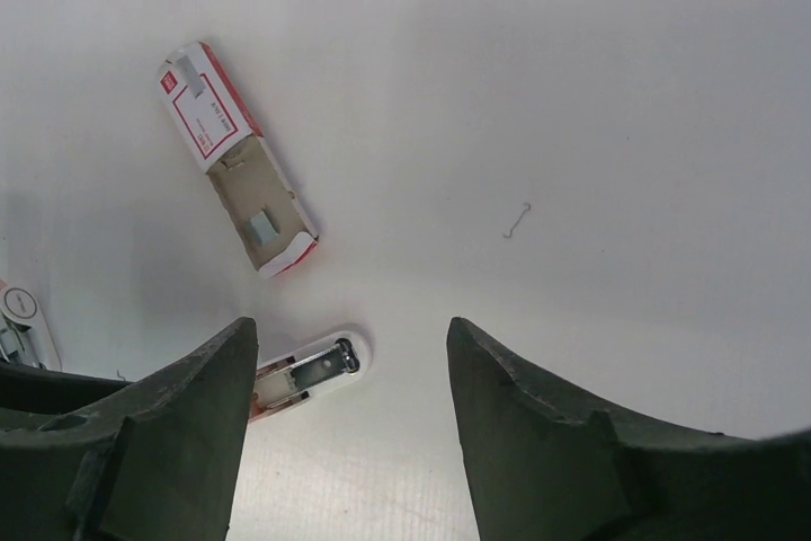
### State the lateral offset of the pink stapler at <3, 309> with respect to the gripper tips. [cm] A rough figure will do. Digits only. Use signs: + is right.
-20

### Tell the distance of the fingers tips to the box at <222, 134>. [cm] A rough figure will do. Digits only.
16

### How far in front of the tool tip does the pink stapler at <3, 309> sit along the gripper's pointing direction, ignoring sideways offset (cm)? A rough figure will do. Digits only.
8

